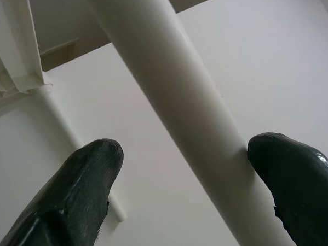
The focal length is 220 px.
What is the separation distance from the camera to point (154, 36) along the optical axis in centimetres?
7.6

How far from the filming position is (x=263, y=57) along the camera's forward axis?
0.78 m

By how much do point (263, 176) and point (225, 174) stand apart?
0.048ft

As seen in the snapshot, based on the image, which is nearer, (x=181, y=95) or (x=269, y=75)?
(x=181, y=95)

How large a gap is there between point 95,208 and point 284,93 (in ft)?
2.78

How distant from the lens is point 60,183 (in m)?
0.06

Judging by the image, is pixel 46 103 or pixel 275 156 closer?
pixel 275 156

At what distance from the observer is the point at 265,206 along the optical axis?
9.2 centimetres

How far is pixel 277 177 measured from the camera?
3.08 inches

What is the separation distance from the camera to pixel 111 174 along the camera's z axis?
8.7 cm

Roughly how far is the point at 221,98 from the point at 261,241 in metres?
0.06

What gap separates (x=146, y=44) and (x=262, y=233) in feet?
0.29

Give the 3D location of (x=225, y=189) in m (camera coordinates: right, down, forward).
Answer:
(0.025, 0.028, 0.090)

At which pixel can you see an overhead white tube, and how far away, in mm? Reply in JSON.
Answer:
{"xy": [173, 102], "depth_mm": 82}

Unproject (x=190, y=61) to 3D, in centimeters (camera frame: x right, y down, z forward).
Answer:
(1.0, -2.4, 8.4)

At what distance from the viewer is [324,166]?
0.07 m

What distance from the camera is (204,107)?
85mm

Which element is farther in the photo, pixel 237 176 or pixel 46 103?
pixel 46 103
